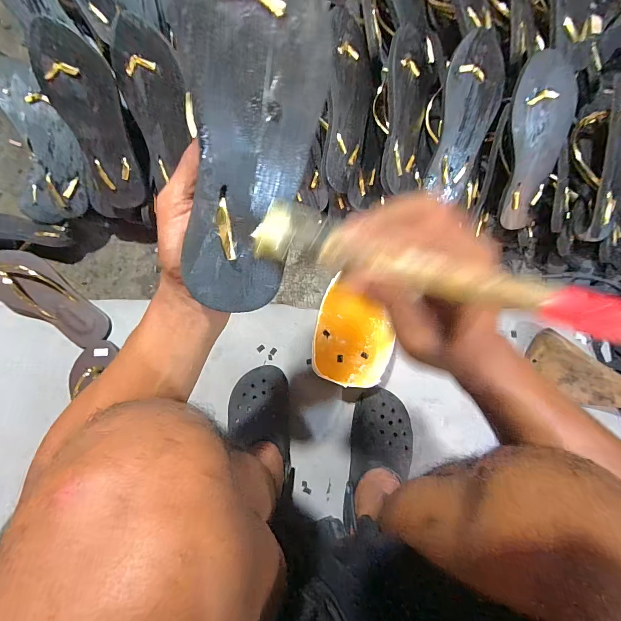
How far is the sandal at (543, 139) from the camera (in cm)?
52.8
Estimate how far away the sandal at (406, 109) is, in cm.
50.9
